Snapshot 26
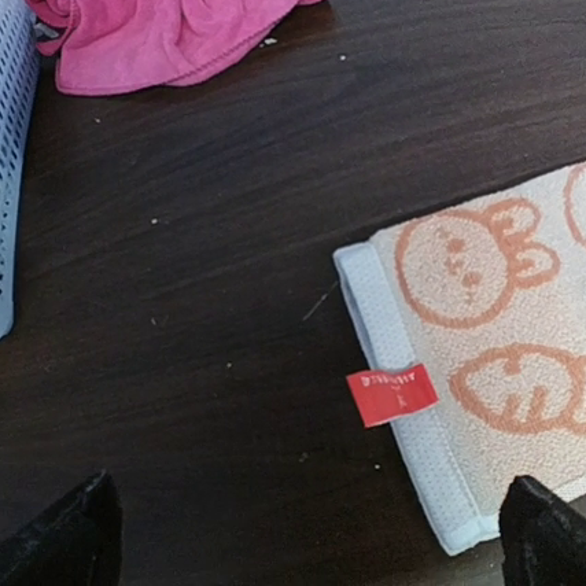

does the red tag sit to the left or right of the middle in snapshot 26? Right
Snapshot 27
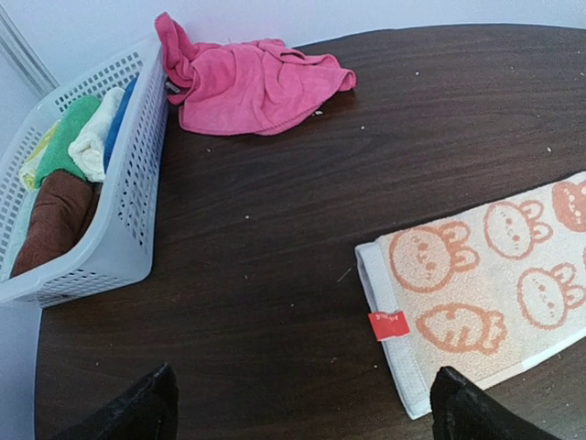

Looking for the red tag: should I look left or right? Right
